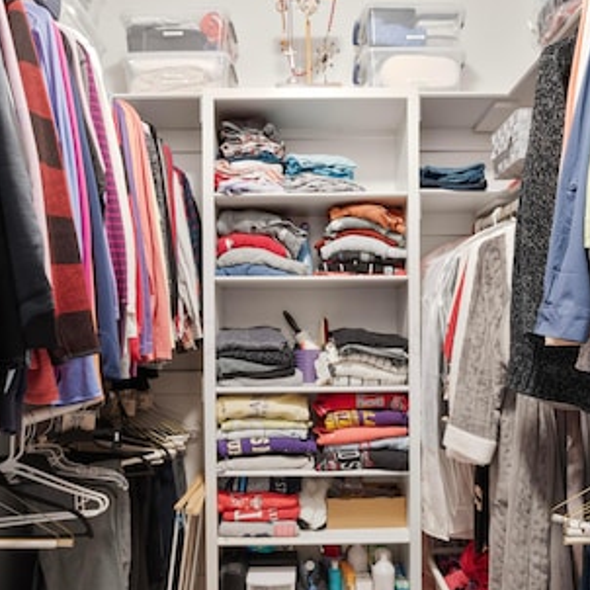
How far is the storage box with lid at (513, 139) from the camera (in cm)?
176.2
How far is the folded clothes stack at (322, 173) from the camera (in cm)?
208.6
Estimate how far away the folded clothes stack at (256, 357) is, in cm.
200.6
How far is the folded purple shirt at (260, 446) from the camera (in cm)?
197.0
